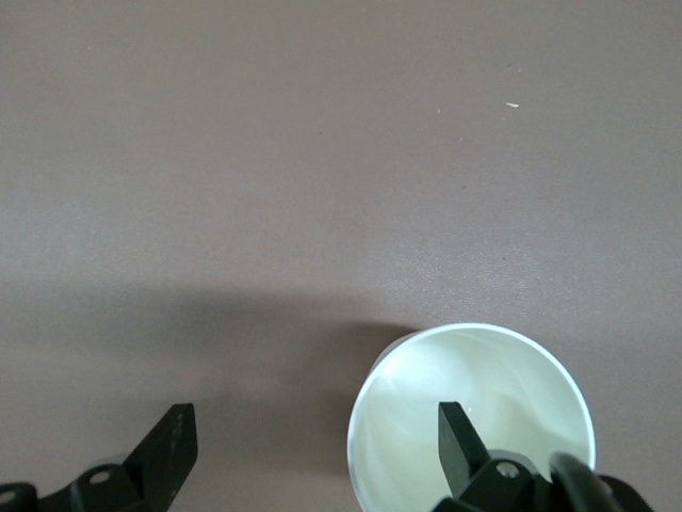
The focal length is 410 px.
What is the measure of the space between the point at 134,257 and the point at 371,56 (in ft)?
0.555

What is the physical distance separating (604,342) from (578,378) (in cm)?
2.2

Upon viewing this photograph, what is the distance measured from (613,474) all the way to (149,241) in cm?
26.2

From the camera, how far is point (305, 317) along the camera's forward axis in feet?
0.699

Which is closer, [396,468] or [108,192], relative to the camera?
[396,468]

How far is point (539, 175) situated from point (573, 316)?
74mm

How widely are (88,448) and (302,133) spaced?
7.87 inches

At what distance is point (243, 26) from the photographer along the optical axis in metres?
0.231

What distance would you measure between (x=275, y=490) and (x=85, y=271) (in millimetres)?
153

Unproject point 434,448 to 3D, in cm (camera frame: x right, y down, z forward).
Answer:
(4.4, 9.3, 19.9)

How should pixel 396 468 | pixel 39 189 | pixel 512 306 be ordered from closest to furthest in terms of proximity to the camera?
1. pixel 396 468
2. pixel 512 306
3. pixel 39 189

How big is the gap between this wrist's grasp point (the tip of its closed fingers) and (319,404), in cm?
4.7

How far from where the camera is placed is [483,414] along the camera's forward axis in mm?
198

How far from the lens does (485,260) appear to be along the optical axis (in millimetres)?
211

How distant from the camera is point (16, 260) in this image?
0.225m

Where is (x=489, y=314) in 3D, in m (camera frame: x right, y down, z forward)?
(0.074, 0.029, 0.208)

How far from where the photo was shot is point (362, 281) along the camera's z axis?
0.213 meters

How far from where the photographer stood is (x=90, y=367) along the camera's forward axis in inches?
8.54

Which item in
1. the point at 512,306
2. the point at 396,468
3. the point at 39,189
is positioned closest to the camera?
the point at 396,468

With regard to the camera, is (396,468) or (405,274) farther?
(405,274)

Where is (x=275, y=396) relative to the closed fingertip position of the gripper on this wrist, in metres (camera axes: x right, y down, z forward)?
(-0.024, 0.011, 0.046)

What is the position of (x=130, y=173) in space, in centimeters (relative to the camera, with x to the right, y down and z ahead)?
(-11.8, -4.7, 22.6)

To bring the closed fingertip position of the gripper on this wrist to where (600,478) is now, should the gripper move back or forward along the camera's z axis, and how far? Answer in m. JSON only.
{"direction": "back", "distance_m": 0.067}

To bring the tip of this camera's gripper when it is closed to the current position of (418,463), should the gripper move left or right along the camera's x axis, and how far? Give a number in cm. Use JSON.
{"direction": "right", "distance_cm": 4.6}

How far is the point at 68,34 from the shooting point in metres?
0.237

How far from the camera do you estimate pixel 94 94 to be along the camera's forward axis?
23.2 cm
